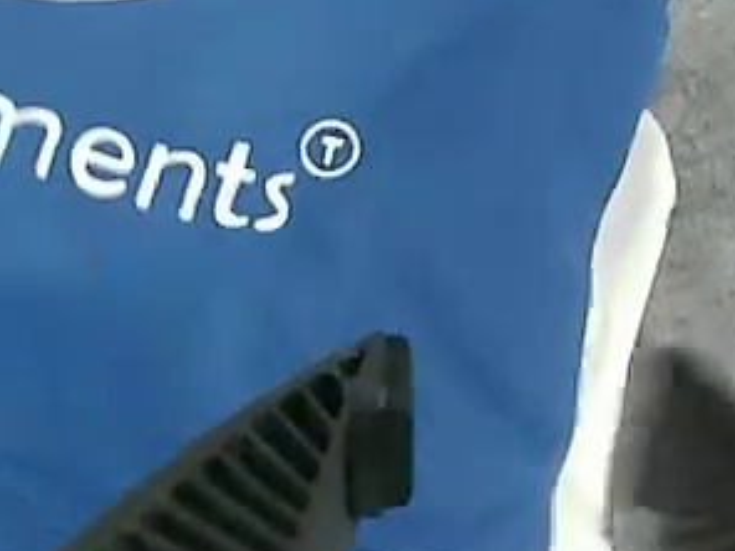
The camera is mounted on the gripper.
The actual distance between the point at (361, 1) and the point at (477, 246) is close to 6.0 cm.
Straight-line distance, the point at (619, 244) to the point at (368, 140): 5.5 cm.
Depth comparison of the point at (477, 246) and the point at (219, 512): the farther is the point at (477, 246).
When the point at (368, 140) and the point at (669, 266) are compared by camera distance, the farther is the point at (669, 266).
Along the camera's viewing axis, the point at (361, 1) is 23.5 cm out.
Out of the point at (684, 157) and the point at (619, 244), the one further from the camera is the point at (684, 157).
